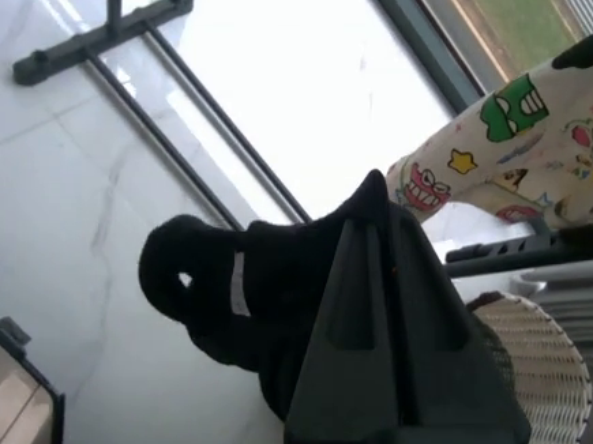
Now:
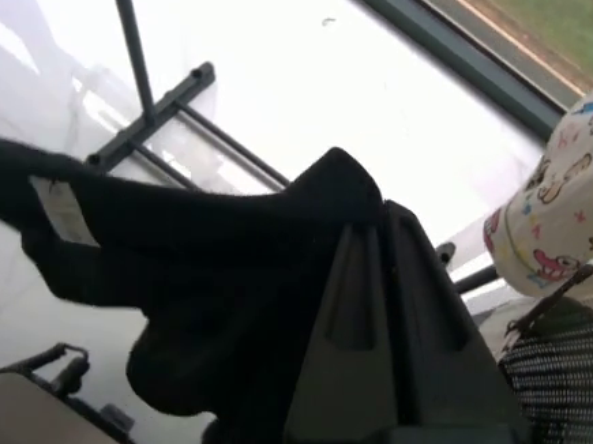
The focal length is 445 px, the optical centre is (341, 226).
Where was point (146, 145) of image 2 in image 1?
[102, 57]
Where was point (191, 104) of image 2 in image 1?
[161, 28]
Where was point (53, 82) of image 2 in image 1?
out of view
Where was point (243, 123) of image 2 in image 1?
[211, 64]
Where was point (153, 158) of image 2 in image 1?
[106, 73]
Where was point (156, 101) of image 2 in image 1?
[124, 13]
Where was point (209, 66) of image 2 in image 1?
out of view
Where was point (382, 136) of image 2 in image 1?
[344, 117]
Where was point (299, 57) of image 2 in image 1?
[284, 14]
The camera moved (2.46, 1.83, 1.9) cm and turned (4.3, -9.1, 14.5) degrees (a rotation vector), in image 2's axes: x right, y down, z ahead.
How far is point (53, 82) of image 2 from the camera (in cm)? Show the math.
Match in image 1: out of view, so can't triangulate
Depth ≈ 96.7 cm
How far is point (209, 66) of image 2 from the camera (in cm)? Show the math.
Match in image 1: out of view, so can't triangulate
Depth ≈ 106.3 cm
